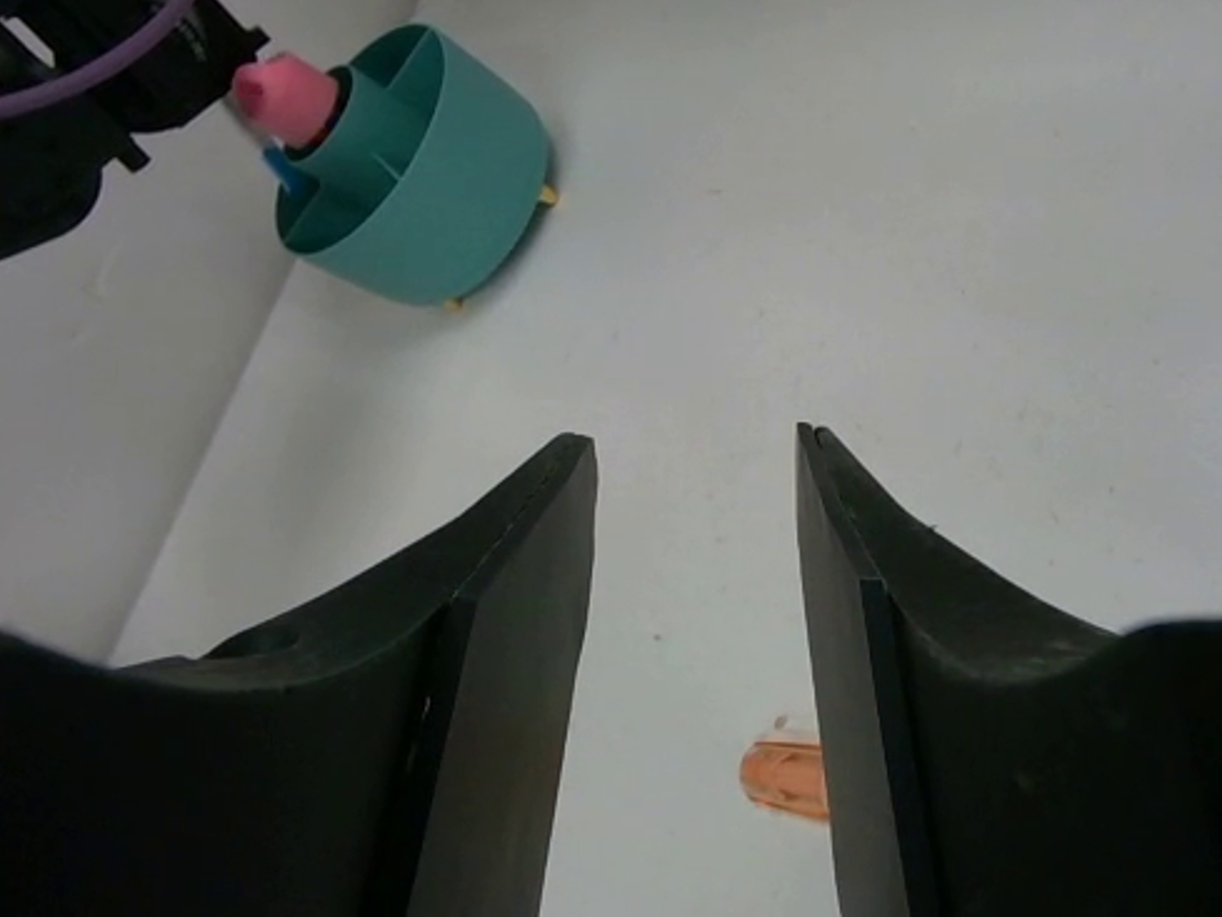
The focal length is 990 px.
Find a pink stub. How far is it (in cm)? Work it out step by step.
Location: (283, 93)
Opposite edges: (264, 128), (304, 62)
Apparent span = sqrt((304 - 264)**2 + (128 - 62)**2) = 77 px
Actual span ~ 3.9 cm
Distance = focal length * actual span / apparent span = 990 * 3.9 / 77 = 50.1 cm
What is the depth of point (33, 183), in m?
0.382
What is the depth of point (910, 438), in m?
0.377
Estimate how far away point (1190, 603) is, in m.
0.297
